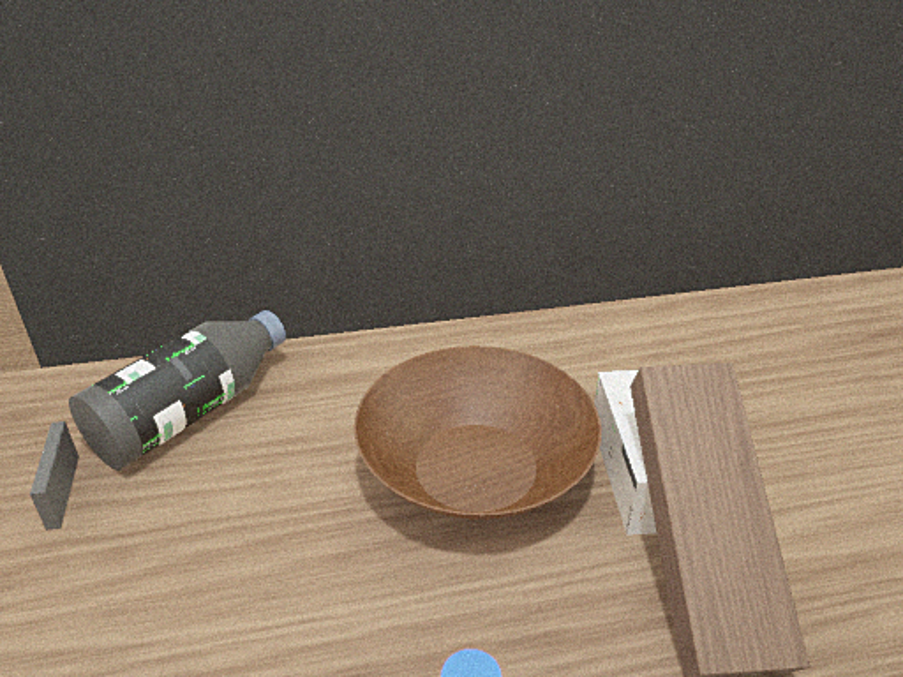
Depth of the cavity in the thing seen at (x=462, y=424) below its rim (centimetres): 4.3
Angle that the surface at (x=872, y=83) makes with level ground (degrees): 90
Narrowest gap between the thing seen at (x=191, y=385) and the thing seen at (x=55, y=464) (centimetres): 0.8
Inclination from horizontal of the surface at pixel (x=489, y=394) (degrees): 45
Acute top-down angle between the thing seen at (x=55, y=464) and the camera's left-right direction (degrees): 79
